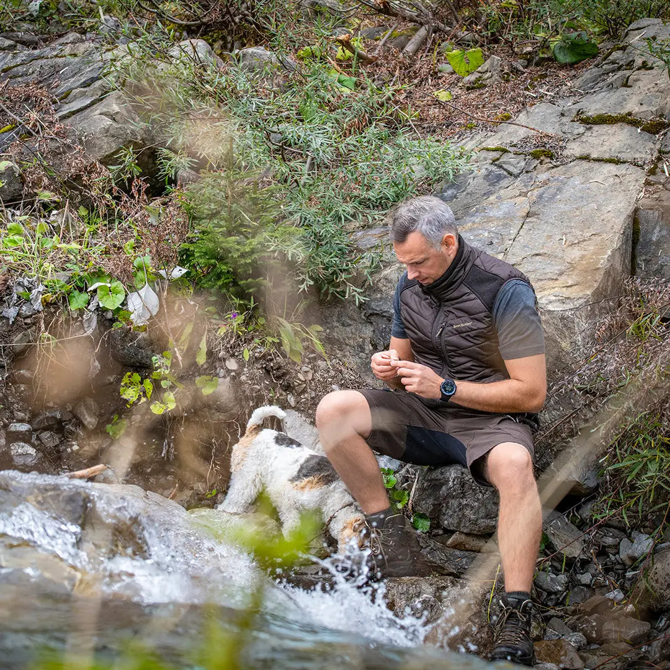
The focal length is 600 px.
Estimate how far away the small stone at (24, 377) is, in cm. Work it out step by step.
Opposite edges: (13, 377), (33, 377)
True size ≈ 14.1 cm
Size in pixels = 33 − 13 = 20 px
Depth = focal length × true size / size in pixels = 600 × 14.1 / 20 = 423.0 cm
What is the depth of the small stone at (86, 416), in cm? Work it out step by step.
Opposite edges: (88, 397), (88, 430)
True size ≈ 22.7 cm
Size in pixels = 430 − 397 = 33 px
Depth = focal length × true size / size in pixels = 600 × 22.7 / 33 = 412.7 cm
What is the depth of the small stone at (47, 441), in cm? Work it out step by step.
Opposite edges: (38, 438), (60, 438)
True size ≈ 14.7 cm
Size in pixels = 60 − 38 = 22 px
Depth = focal length × true size / size in pixels = 600 × 14.7 / 22 = 400.9 cm
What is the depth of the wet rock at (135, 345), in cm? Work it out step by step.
Opposite edges: (110, 346), (154, 346)
True size ≈ 31.0 cm
Size in pixels = 154 − 110 = 44 px
Depth = focal length × true size / size in pixels = 600 × 31.0 / 44 = 422.7 cm
